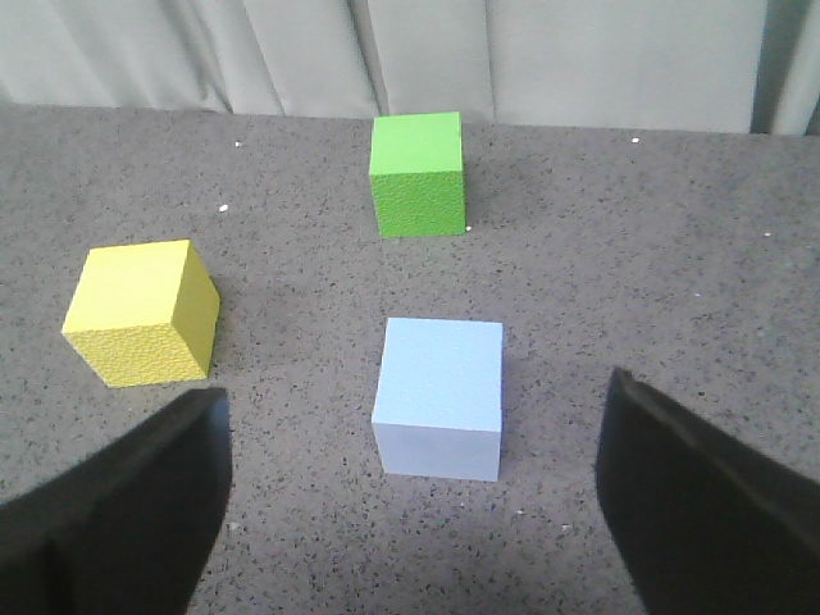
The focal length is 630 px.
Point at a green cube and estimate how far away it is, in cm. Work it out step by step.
Pixel: (417, 163)
Opposite edges: (414, 114), (420, 234)
Apparent size = sqrt((420 - 414)^2 + (234 - 114)^2) = 120 px
True size ≈ 8.3 cm
Depth = focal length * true size / apparent size = 630 * 8.3 / 120 = 43.6 cm
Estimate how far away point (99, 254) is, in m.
0.37
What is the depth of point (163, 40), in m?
0.52
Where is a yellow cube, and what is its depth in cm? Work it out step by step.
Pixel: (144, 310)
Opposite edges: (64, 321), (217, 307)
Apparent size = sqrt((217 - 64)^2 + (321 - 307)^2) = 154 px
True size ≈ 8.7 cm
Depth = focal length * true size / apparent size = 630 * 8.7 / 154 = 35.6 cm
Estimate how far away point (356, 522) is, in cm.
32.3
